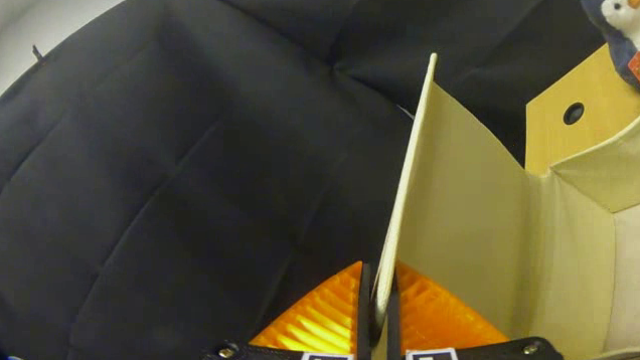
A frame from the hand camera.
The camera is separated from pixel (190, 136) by 73 centimetres.
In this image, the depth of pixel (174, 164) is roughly 70 centimetres.
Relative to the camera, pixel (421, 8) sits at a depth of 69 centimetres.
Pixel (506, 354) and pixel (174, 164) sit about 74 centimetres from each other.
